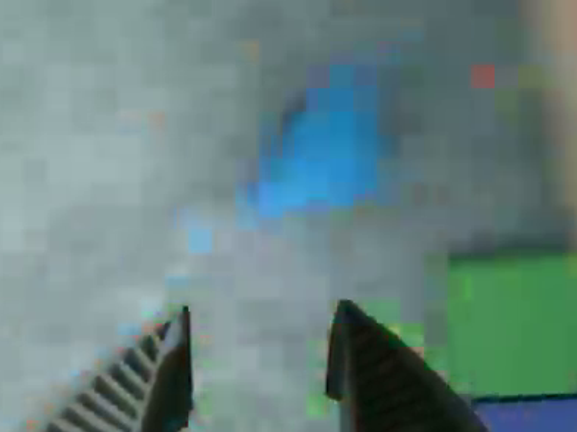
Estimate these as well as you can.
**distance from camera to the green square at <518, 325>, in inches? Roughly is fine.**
7 in

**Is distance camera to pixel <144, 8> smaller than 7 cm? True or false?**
False

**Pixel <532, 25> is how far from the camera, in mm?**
162 mm

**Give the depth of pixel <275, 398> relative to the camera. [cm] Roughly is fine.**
18 cm

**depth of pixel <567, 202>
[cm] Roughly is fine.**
17 cm

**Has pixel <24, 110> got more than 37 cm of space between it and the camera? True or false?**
False

